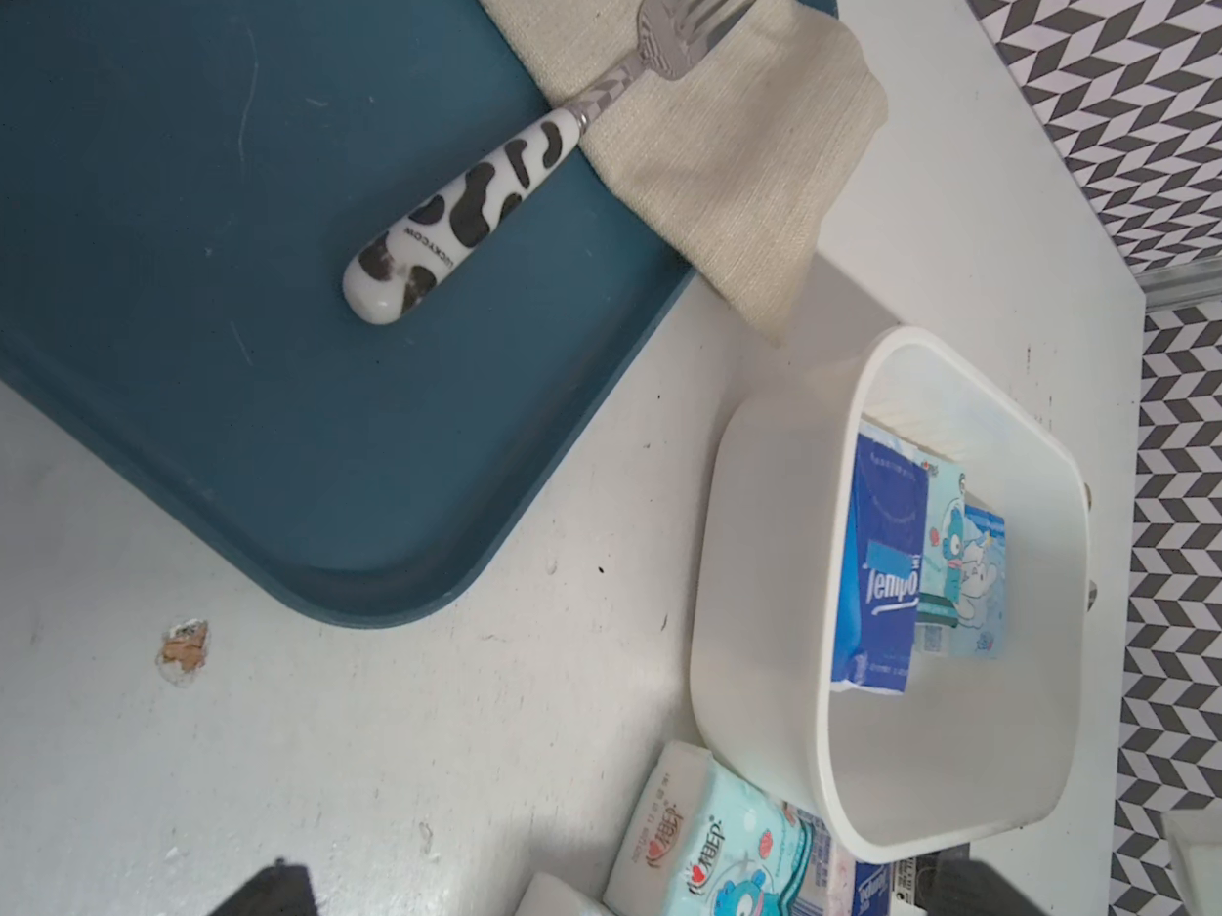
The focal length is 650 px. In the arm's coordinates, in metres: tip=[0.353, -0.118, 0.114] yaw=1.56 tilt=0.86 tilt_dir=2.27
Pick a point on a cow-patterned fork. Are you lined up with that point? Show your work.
Cow-patterned fork: at (512, 175)
Going straight down, the gripper lands at: (334, 724)
Offset right in the image ~ 0.037 m
Offset up in the image ~ 0.134 m
Image right, in the arm's axes = (cos(yaw), sin(yaw)) = (cos(1.56), sin(1.56)) = (0.011, 1.000)
Image up, in the arm's axes = (-sin(yaw), cos(yaw)) = (-1.000, 0.011)
Move = offset right * image right + offset up * image up = 0.037 * (0.011, 1.000) + 0.134 * (-1.000, 0.011) = (-0.134, 0.038) m
New position = tip + move = (0.353, -0.118) + (-0.134, 0.038) = (0.219, -0.080) m
Length of the move = sqrt((-0.134)**2 + 0.038**2) = 0.139 m
Lined up (within 0.02 m)? 0.139 >= 0.02, so no
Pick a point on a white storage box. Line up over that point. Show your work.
White storage box: at (766, 592)
Going straight down, the gripper lands at: (334, 724)
Offset right in the image ~ 0.125 m
Offset up in the image ~ 0.026 m
Image right, in the arm's axes = (cos(yaw), sin(yaw)) = (cos(1.56), sin(1.56)) = (0.011, 1.000)
Image up, in the arm's axes = (-sin(yaw), cos(yaw)) = (-1.000, 0.011)
Move = offset right * image right + offset up * image up = 0.125 * (0.011, 1.000) + 0.026 * (-1.000, 0.011) = (-0.025, 0.125) m
New position = tip + move = (0.353, -0.118) + (-0.025, 0.125) = (0.328, 0.007) m
Length of the move = sqrt((-0.025)**2 + 0.125**2) = 0.127 m
Lined up to begin with (within 0.02 m)? 0.127 >= 0.02, so no
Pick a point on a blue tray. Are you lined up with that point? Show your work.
Blue tray: at (106, 235)
Going straight down, the gripper lands at: (334, 724)
Offset right in the image ~ -0.050 m
Offset up in the image ~ 0.101 m
Image right, in the arm's axes = (cos(yaw), sin(yaw)) = (cos(1.56), sin(1.56)) = (0.011, 1.000)
Image up, in the arm's axes = (-sin(yaw), cos(yaw)) = (-1.000, 0.011)
Move = offset right * image right + offset up * image up = -0.050 * (0.011, 1.000) + 0.101 * (-1.000, 0.011) = (-0.102, -0.049) m
New position = tip + move = (0.353, -0.118) + (-0.102, -0.049) = (0.251, -0.167) m
Length of the move = sqrt((-0.102)**2 + (-0.049)**2) = 0.113 m
Lined up (within 0.02 m)? 0.113 >= 0.02, so no
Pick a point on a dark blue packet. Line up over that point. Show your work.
Dark blue packet: at (880, 570)
Going straight down, the gripper lands at: (334, 724)
Offset right in the image ~ 0.163 m
Offset up in the image ~ 0.033 m
Image right, in the arm's axes = (cos(yaw), sin(yaw)) = (cos(1.56), sin(1.56)) = (0.011, 1.000)
Image up, in the arm's axes = (-sin(yaw), cos(yaw)) = (-1.000, 0.011)
Move = offset right * image right + offset up * image up = 0.163 * (0.011, 1.000) + 0.033 * (-1.000, 0.011) = (-0.031, 0.163) m
New position = tip + move = (0.353, -0.118) + (-0.031, 0.163) = (0.322, 0.045) m
Length of the move = sqrt((-0.031)**2 + 0.163**2) = 0.166 m
Lined up to begin with (within 0.02 m)? 0.166 >= 0.02, so no
